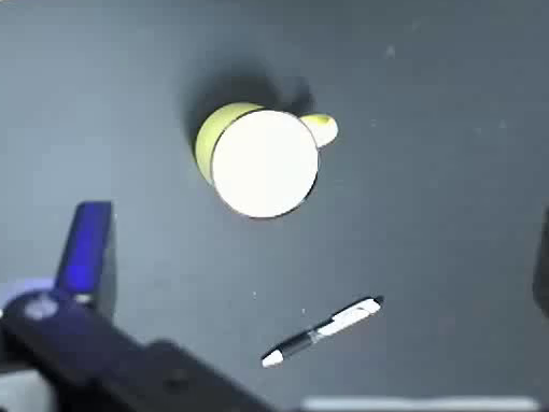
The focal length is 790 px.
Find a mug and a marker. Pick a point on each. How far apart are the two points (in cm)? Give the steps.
Mug: pixel (258, 143), depth ≈ 65.8 cm
Marker: pixel (368, 304), depth ≈ 79.9 cm
Difference across the image ≈ 20.6 cm
Depth difference = 79.9 − 65.8 = 14.1 cm
Total distance = √(difference across the image² + depth difference²) = √(20.6² + 14.1²) = 25.0 cm
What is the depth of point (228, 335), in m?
0.779
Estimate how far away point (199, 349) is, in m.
0.775
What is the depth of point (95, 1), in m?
0.701
